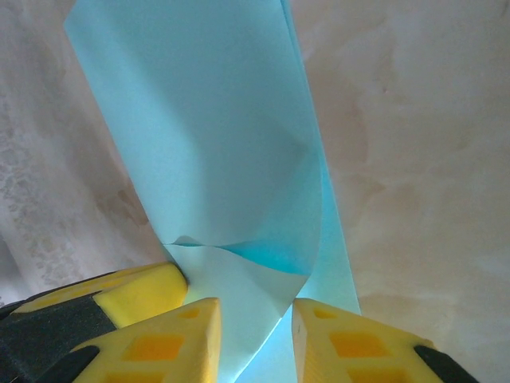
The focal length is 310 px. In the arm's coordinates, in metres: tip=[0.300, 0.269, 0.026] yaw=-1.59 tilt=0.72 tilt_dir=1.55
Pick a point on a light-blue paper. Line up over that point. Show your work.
Light-blue paper: at (199, 85)
Where the gripper would land: (288, 285)
Offset right in the picture ~ -0.036 m
Offset up in the picture ~ 0.061 m
Picture right, in the arm's axes = (cos(yaw), sin(yaw)) = (cos(-1.59), sin(-1.59)) = (-0.019, -1.000)
Picture up, in the arm's axes = (-sin(yaw), cos(yaw)) = (1.000, -0.019)
Move = offset right * picture right + offset up * picture up = -0.036 * (-0.019, -1.000) + 0.061 * (1.000, -0.019) = (0.062, 0.035) m
New position = tip + move = (0.300, 0.269) + (0.062, 0.035) = (0.362, 0.304) m
Length of the move = sqrt(0.062**2 + 0.035**2) = 0.071 m
Already lined up (within 0.02 m)? 0.071 >= 0.02, so no
